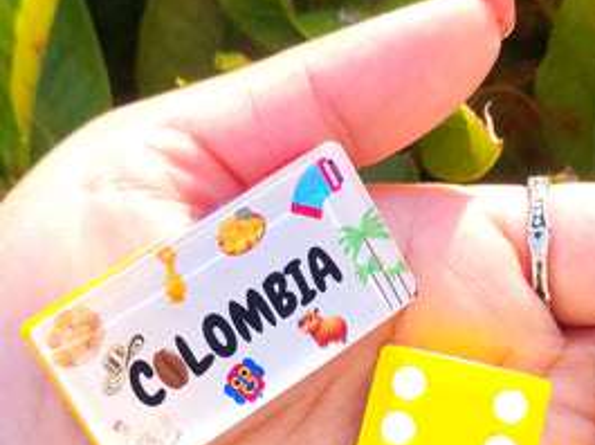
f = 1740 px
Sanity check: how long is the silver ring @ [539, 234] really? I make the silver ring @ [539, 234] about 21 millimetres.
